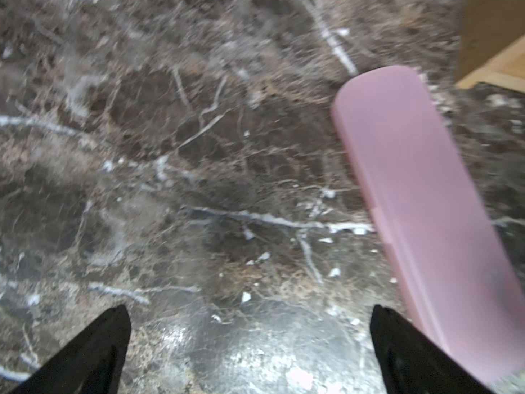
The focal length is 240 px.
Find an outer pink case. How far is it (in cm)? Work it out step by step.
Pixel: (467, 306)
Edge pixels: (384, 247), (482, 203)
Size in the image = √((482 - 384)² + (247 - 203)²) = 107 px
Real size ≈ 7.6 cm
Distance from the camera = focal length × real size / size in the image = 240 × 7.6 / 107 = 17.0 cm
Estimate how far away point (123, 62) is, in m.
0.213
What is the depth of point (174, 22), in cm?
22.0
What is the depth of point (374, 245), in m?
0.186
